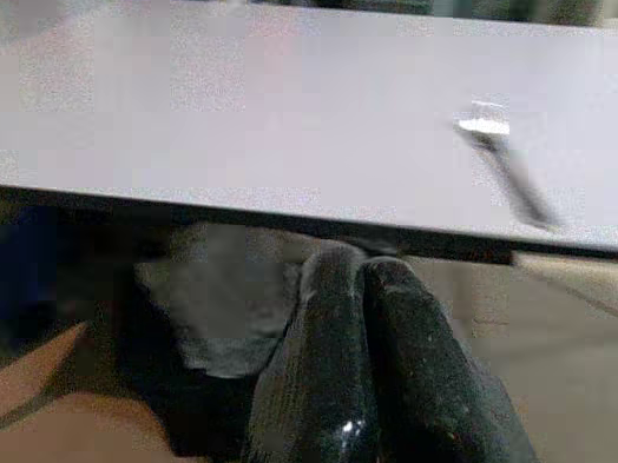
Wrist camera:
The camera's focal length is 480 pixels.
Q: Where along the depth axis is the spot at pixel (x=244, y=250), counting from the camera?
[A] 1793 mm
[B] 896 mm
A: [B]
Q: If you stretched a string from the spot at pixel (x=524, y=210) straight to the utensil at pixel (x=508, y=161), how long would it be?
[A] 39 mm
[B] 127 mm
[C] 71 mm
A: [C]
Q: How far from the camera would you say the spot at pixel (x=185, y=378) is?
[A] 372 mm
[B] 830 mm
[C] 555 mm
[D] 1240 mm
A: [B]
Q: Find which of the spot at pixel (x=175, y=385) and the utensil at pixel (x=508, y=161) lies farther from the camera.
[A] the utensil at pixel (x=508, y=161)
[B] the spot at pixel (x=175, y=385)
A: [B]
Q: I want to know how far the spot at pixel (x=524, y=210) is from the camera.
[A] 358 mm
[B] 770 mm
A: [A]
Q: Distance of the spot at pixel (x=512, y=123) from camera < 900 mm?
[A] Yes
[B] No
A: [A]
